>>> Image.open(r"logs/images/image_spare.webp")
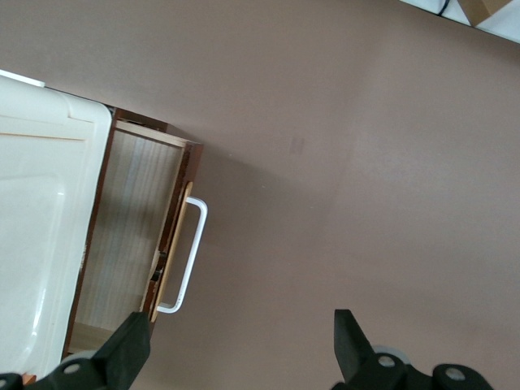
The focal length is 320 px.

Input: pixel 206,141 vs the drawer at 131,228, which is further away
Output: Pixel 206,141.
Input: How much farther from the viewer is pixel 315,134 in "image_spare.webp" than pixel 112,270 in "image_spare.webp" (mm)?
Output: Roughly 123 millimetres.
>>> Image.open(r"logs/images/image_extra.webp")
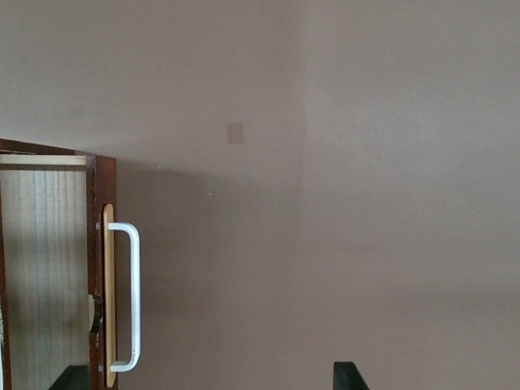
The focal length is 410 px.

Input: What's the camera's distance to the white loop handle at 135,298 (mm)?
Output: Roughly 448 millimetres.
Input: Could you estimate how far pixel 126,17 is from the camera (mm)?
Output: Roughly 579 millimetres.
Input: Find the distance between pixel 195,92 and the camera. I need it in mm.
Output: Roughly 592 millimetres.
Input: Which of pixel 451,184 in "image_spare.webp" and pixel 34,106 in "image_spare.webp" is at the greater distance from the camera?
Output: Pixel 451,184 in "image_spare.webp".
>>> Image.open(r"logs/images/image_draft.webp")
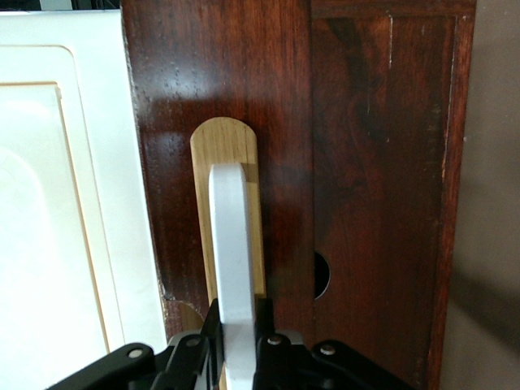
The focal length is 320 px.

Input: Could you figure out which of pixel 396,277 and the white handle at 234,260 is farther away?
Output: Pixel 396,277.
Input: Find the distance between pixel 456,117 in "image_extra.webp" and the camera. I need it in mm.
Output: Roughly 619 millimetres.
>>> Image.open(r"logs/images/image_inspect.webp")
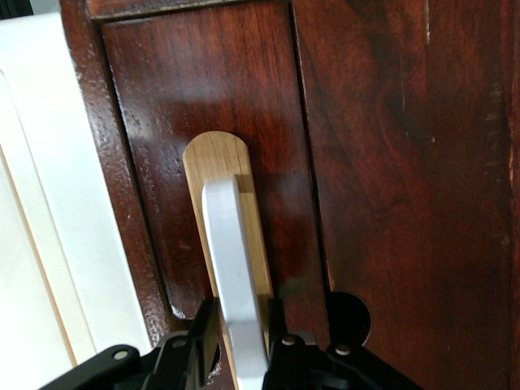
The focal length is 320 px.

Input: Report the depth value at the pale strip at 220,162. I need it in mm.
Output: Roughly 143 millimetres.
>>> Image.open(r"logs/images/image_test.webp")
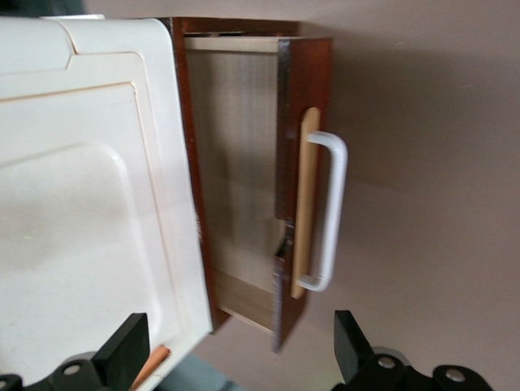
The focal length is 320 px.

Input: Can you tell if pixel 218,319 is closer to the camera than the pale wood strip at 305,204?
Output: No.
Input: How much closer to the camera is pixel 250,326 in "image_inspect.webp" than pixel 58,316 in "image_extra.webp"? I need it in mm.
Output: 317 millimetres.
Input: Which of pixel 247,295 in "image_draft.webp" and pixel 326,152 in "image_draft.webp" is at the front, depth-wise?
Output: Pixel 247,295 in "image_draft.webp".
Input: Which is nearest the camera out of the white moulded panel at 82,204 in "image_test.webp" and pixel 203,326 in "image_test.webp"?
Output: The white moulded panel at 82,204 in "image_test.webp".
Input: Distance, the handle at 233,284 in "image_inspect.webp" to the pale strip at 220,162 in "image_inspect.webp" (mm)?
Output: Roughly 54 millimetres.
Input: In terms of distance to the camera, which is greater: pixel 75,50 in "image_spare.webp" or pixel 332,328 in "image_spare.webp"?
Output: Pixel 332,328 in "image_spare.webp".
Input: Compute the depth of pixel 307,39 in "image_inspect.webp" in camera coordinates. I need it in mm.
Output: Roughly 137 millimetres.
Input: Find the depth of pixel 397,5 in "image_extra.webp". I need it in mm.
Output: Roughly 602 millimetres.
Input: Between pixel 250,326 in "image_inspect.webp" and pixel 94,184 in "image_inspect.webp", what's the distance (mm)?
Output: Roughly 96 millimetres.
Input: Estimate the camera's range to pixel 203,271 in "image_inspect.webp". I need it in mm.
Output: Roughly 158 millimetres.
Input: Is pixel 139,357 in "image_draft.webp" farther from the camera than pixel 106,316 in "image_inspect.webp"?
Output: No.
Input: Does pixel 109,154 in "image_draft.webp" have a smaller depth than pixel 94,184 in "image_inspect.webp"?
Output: No.
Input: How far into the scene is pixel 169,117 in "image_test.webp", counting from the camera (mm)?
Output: Roughly 259 millimetres.
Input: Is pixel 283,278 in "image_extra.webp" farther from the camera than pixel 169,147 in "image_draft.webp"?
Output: Yes.
